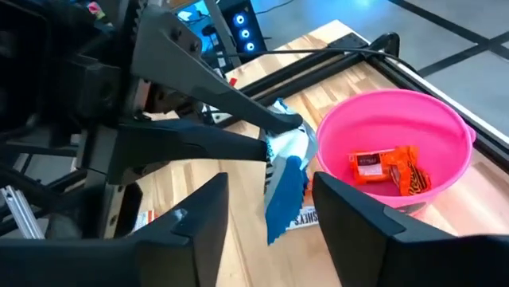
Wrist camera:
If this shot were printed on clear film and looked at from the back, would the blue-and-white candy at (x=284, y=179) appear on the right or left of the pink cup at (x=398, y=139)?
Right.

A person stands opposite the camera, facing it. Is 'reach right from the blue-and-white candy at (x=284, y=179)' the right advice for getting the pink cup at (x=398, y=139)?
No.

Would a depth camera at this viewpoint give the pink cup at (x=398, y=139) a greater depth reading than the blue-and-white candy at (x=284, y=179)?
Yes.

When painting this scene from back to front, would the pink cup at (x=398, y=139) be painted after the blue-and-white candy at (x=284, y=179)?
No.

